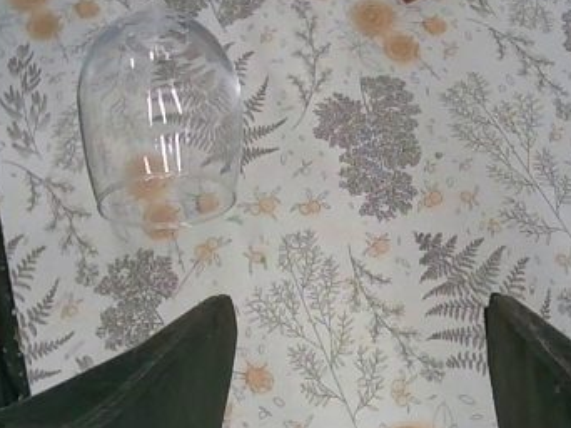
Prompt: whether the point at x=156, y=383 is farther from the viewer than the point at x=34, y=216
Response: No.

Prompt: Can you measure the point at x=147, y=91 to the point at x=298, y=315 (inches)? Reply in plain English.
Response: ~9.0 in

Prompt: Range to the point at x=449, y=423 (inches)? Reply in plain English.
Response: It's roughly 17.6 in from the lens.

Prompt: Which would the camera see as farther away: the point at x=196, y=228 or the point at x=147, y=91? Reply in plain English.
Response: The point at x=196, y=228, it's more distant.

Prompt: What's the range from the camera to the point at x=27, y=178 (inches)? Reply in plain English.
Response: 21.3 in from the camera.

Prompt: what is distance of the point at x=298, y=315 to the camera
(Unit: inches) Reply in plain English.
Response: Close to 19.0 in.

